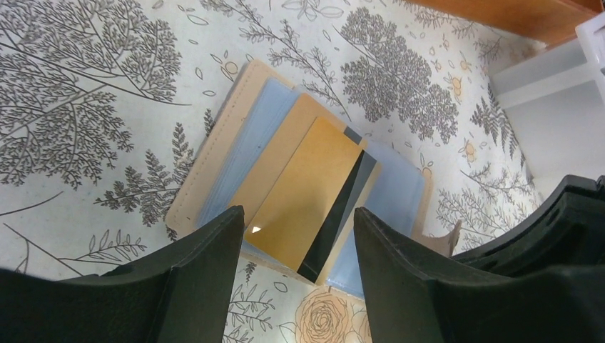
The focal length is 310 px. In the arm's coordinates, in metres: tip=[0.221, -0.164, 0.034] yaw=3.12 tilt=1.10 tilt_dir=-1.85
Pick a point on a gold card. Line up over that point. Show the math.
Gold card: at (286, 221)
Going straight down, the gripper lands at: (281, 215)
Gap right in the picture ≈ 0.002 m
Gap up in the picture ≈ -0.003 m
Picture right, in the arm's axes = (cos(yaw), sin(yaw)) = (cos(3.12), sin(3.12)) = (-1.000, 0.022)
Picture up, in the arm's axes = (-sin(yaw), cos(yaw)) = (-0.022, -1.000)
Move = gap right · picture right + gap up · picture up = 0.002 · (-1.000, 0.022) + (-0.003) · (-0.022, -1.000) = (-0.002, 0.003) m
Goal = tip + move = (0.221, -0.164) + (-0.002, 0.003) = (0.219, -0.161) m
Distance to move = √((-0.002)² + 0.003²) = 0.004 m
Lined up before moving (within 0.02 m)? 0.004 < 0.02, so yes
